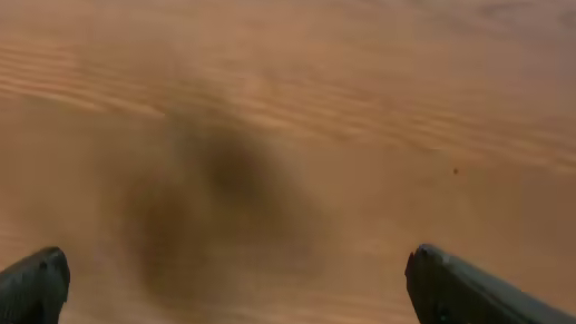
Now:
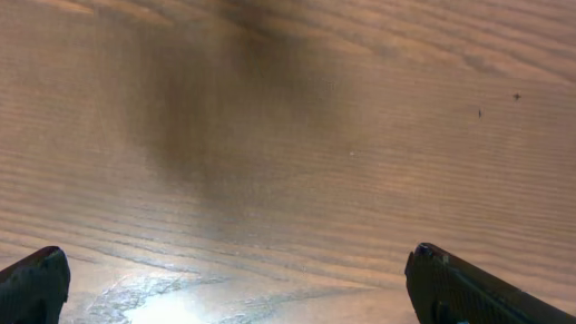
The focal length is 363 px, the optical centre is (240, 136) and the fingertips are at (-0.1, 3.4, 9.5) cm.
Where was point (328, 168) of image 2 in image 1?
[306, 232]
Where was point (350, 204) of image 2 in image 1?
[331, 265]
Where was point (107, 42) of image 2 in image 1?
[113, 131]
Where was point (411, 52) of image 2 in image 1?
[365, 138]
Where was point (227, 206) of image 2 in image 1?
[214, 269]
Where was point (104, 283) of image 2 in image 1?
out of view
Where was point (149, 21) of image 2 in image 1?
[148, 116]
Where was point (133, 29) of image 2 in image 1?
[135, 121]
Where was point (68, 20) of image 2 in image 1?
[83, 115]
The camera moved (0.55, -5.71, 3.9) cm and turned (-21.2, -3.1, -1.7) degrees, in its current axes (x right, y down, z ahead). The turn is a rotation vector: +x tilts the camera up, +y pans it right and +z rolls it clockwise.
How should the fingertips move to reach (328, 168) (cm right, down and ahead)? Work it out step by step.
Same point in image 1: (306, 232)
Lens distortion: small
Without the rotation = (306, 232) rotated by (21.2, 3.1, 1.7) degrees = (324, 98)
Shift in y = 98 - 168 = -70 px
Pixels from centre = 98 - 136 = -38 px
Depth = (focal length * move down - pixels from centre * move ahead) / shift = (363 * (-5.71) - (-38) * 3.9) / (-70) = (-2072.73 - (-148.2)) / (-70) = -1924.53 / (-70) = 27.5 cm
Right of the camera = (x - centre x) * depth / focal length = (328 - 240) * 27.5 / 363 = 6.7 cm
Down from the camera = (y - centre y) * depth / focal length = (168 - 136) * 27.5 / 363 = 2.4 cm
Offset = (right, down, depth) - fingertips = (6.7, 2.4, 27.5) - (-0.1, 3.4, 9.5) = (6.8, -1.0, 18.0) cm
Is that point where the fingertips would close? no
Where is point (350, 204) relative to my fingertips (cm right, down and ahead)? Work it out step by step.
Same point in image 1: (331, 265)
Lens distortion: small
Without the rotation = (331, 265) rotated by (21.2, 3.1, 1.7) degrees = (345, 129)
Shift in y = 129 - 204 = -75 px
Pixels from centre = 129 - 136 = -7 px
Depth = (focal length * move down - pixels from centre * move ahead) / shift = (363 * (-5.71) - (-7) * 3.9) / (-75) = (-2072.73 - (-27.3)) / (-75) = -2045.43 / (-75) = 27.3 cm
Right of the camera = (x - centre x) * depth / focal length = (350 - 240) * 27.3 / 363 = 8.3 cm
Down from the camera = (y - centre y) * depth / focal length = (204 - 136) * 27.3 / 363 = 5.1 cm
Offset = (right, down, depth) - fingertips = (8.3, 5.1, 27.3) - (-0.1, 3.4, 9.5) = (8.4, 1.7, 17.8) cm
Is that point where the fingertips would close? no
